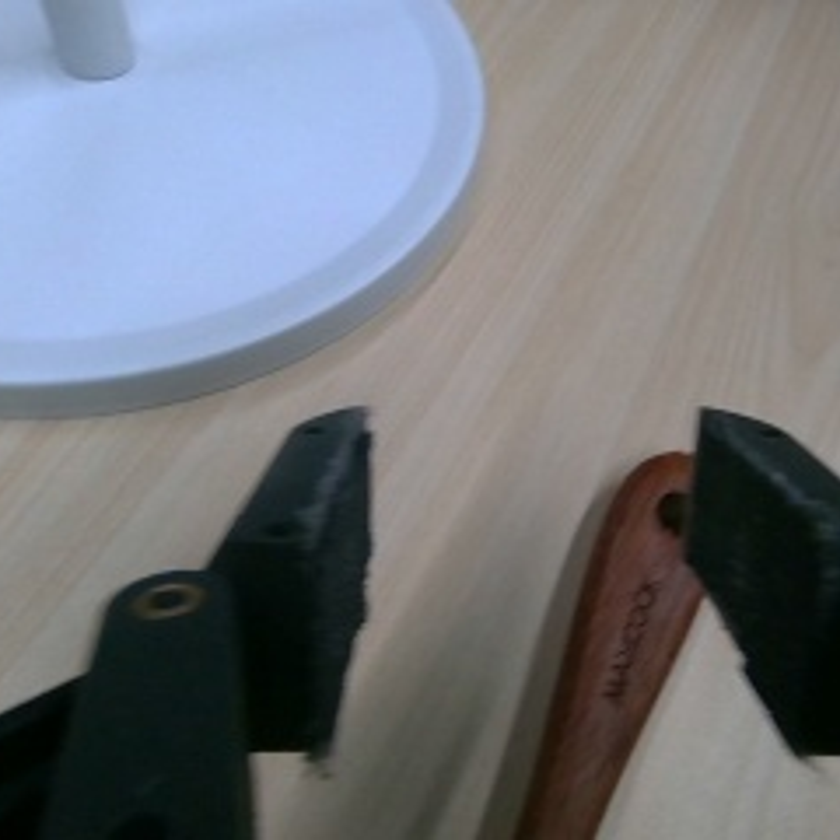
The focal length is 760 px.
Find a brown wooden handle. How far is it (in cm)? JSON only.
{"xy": [617, 656], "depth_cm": 13.7}
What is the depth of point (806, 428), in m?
0.186
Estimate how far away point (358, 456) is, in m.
0.096
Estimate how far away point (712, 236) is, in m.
0.216
